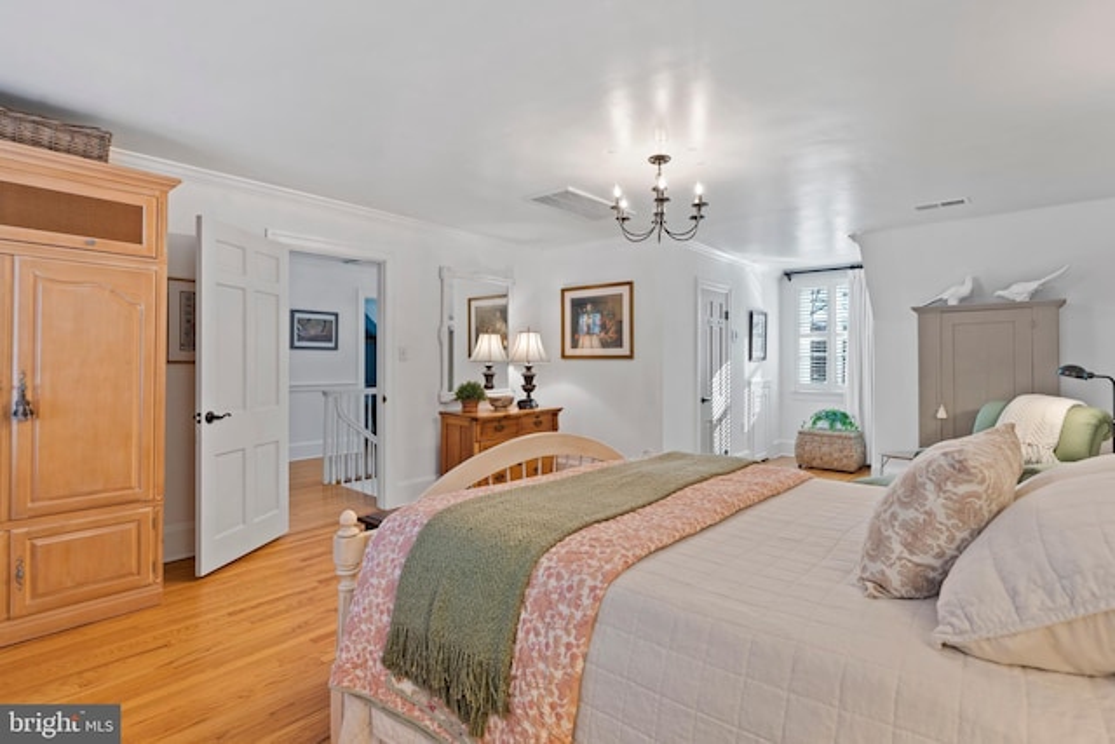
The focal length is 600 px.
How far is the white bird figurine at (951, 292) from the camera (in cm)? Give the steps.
Opposite edges: (925, 305), (973, 277)
Physical size ≈ 42.2 cm
Size in pixels = √((973 − 925)² + (305 − 277)²) = 56 px
Distance = focal length × physical size ÷ size in pixels = 600 × 42.2 ÷ 56 = 452.1 cm
